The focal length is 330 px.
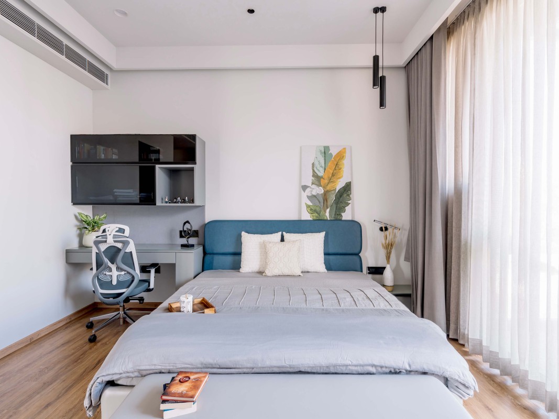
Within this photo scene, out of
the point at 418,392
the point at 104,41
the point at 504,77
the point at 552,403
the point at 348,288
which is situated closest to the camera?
the point at 418,392

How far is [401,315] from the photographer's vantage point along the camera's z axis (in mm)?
2013

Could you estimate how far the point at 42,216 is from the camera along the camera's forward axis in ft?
10.1

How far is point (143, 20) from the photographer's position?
309 cm

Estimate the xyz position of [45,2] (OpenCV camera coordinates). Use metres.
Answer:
(-1.83, -1.62, 2.60)

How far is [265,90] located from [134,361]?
9.99 ft

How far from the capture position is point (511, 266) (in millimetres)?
2141

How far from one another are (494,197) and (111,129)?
12.6ft

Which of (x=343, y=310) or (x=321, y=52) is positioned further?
(x=321, y=52)

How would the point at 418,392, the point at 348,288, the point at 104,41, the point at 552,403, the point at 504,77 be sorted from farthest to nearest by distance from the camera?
the point at 104,41
the point at 348,288
the point at 504,77
the point at 552,403
the point at 418,392

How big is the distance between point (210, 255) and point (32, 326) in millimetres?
1669

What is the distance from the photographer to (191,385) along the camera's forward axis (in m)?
1.30

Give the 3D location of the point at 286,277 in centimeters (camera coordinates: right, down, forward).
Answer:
(6, 63, 309)

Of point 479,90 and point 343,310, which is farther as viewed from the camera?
point 479,90

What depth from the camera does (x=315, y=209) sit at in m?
3.68

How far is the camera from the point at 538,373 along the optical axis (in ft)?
6.25

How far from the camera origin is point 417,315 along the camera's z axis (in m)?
3.12

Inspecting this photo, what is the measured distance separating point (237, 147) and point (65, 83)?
1840 millimetres

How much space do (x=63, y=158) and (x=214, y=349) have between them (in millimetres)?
2884

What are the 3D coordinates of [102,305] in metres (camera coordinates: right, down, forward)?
(-2.05, 1.11, 3.85)

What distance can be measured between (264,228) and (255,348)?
6.88ft

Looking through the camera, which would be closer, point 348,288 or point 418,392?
point 418,392

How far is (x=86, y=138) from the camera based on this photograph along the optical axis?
11.4 feet
